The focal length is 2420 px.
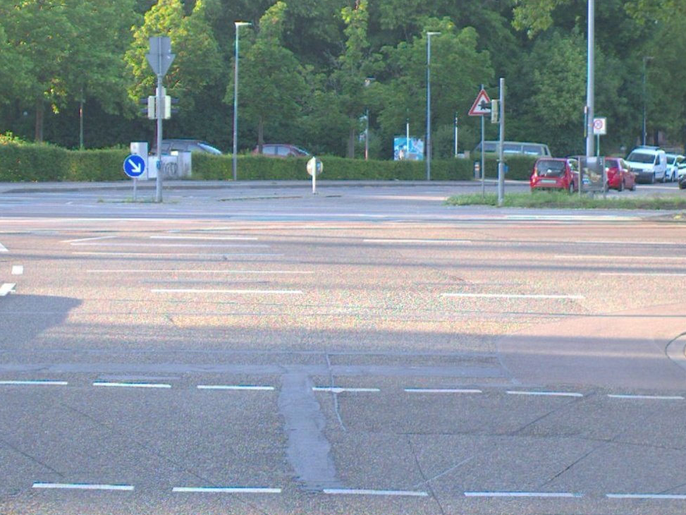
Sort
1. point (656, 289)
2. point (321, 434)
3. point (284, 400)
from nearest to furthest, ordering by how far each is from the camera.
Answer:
point (321, 434) < point (284, 400) < point (656, 289)

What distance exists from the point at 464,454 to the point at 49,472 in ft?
8.04

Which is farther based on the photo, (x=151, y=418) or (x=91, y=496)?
(x=151, y=418)

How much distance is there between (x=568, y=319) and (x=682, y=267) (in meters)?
7.31

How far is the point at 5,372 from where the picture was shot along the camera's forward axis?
54.4 ft

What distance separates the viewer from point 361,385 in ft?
53.8

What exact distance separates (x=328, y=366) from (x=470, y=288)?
870cm

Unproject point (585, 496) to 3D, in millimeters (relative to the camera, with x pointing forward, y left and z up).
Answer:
(11720, -1171, -1145)

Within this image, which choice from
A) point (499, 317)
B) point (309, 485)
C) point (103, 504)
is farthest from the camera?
point (499, 317)

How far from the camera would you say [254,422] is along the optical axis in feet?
46.4

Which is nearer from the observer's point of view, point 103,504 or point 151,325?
point 103,504

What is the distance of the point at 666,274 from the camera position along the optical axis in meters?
28.6

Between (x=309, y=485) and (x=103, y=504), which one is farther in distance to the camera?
(x=309, y=485)

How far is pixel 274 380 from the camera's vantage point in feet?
54.2

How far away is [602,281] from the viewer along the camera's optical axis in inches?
1085

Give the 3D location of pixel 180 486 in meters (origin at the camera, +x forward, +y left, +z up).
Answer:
(11.72, 0.79, -1.10)

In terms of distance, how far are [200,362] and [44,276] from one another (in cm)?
983

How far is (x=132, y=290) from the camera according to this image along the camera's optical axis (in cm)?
2510

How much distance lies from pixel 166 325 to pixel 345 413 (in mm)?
6149

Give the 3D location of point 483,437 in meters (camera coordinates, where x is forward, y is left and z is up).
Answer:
(14.04, -0.81, -1.04)

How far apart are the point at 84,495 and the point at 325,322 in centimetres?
1062

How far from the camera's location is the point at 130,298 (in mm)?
24163

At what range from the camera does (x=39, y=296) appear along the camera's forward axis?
24012mm
